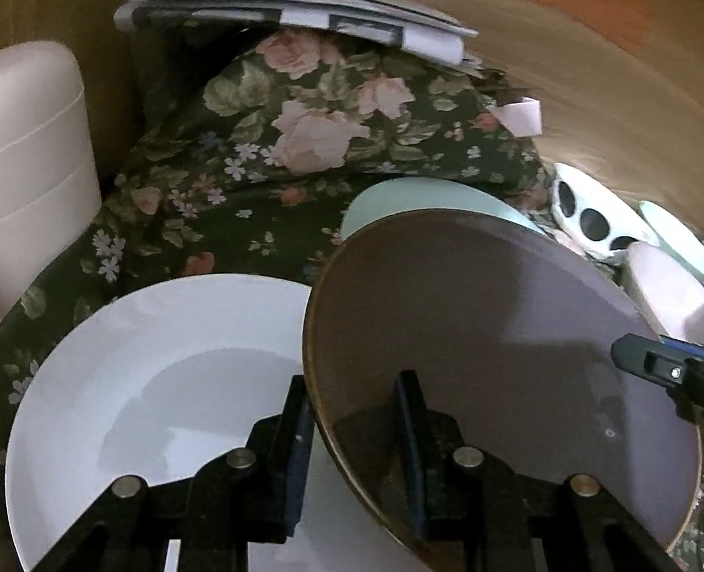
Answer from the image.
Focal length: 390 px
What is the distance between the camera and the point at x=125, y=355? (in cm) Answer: The z-distance from the camera to the point at x=125, y=355 is 14.9 cm.
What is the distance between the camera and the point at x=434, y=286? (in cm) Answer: The z-distance from the camera to the point at x=434, y=286 is 18.0 cm.
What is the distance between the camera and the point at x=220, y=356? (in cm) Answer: The z-distance from the camera to the point at x=220, y=356 is 17.0 cm.
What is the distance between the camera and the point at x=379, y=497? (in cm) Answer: The z-distance from the camera to the point at x=379, y=497 is 9.2 cm.
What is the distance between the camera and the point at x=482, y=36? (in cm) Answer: The z-distance from the camera to the point at x=482, y=36 is 29.5 cm.
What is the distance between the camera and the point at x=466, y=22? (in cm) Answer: The z-distance from the camera to the point at x=466, y=22 is 28.8 cm.
